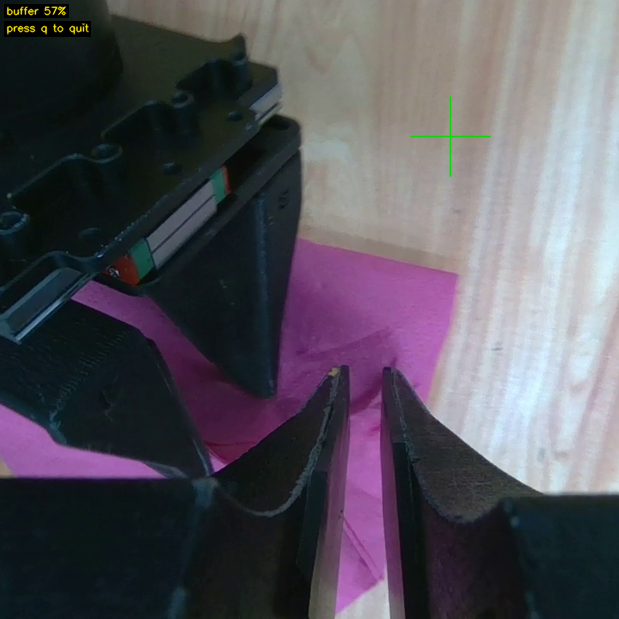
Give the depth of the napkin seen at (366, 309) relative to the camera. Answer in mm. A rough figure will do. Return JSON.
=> {"answer_mm": 178}
